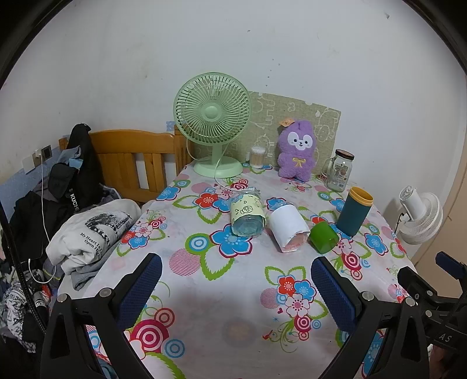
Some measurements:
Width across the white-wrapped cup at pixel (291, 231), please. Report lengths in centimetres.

About 6.2 centimetres

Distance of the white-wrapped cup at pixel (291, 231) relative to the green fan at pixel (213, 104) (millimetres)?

About 357 millimetres

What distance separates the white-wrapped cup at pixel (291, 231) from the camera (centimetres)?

About 29.6 centimetres

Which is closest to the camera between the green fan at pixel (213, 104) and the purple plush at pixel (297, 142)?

The green fan

